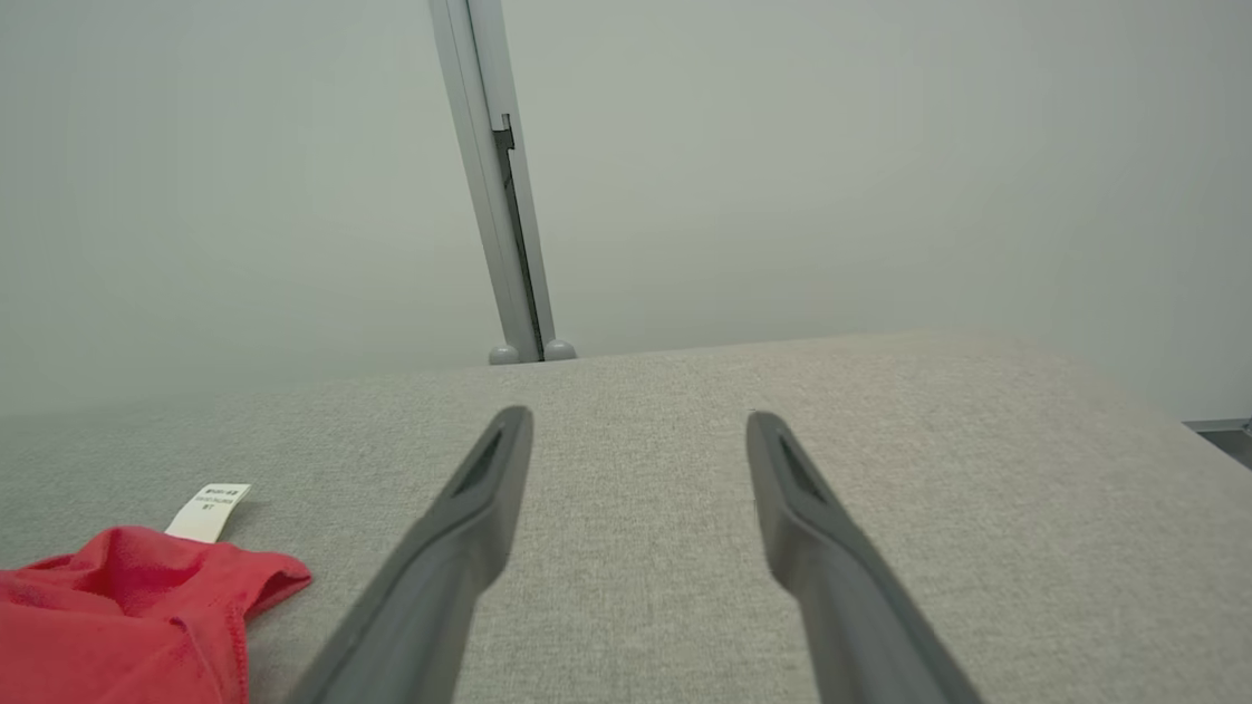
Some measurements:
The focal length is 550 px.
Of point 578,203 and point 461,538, point 578,203 is lower.
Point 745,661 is 0 cm above the table.
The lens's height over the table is 17 cm.
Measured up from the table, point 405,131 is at 13 cm.
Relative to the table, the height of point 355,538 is 0 cm.
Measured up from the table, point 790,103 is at 14 cm.
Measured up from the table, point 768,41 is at 19 cm.
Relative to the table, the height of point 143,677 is 3 cm.
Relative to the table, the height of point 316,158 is 11 cm.
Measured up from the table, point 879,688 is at 11 cm.
